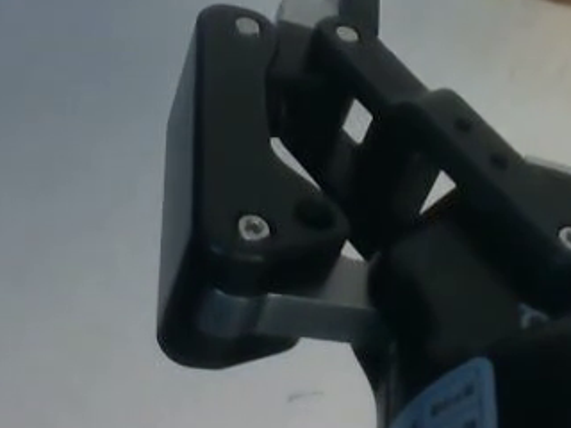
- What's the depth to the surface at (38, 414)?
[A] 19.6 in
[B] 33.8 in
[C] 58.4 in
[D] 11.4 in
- A
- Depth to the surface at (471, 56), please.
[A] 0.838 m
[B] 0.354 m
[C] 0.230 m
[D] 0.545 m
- B
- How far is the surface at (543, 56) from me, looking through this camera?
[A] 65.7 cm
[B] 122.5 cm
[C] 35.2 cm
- C
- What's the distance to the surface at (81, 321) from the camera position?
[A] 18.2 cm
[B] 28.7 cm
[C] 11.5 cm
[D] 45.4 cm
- D
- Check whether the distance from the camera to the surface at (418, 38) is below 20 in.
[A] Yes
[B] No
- A
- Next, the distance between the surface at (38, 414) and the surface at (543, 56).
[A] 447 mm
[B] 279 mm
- B
